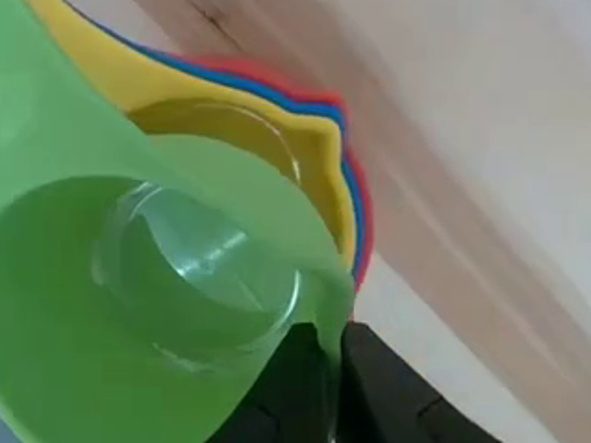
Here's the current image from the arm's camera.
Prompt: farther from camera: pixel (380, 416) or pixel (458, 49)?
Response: Pixel (458, 49)

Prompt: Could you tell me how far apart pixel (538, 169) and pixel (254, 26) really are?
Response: Approx. 10.2 centimeters

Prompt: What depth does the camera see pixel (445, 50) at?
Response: Approx. 18.8 centimeters

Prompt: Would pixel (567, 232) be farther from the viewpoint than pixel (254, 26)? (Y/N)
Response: Y

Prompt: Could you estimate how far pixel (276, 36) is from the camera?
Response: Approx. 18.6 centimeters

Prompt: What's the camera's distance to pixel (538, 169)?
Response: Approx. 20.3 centimeters

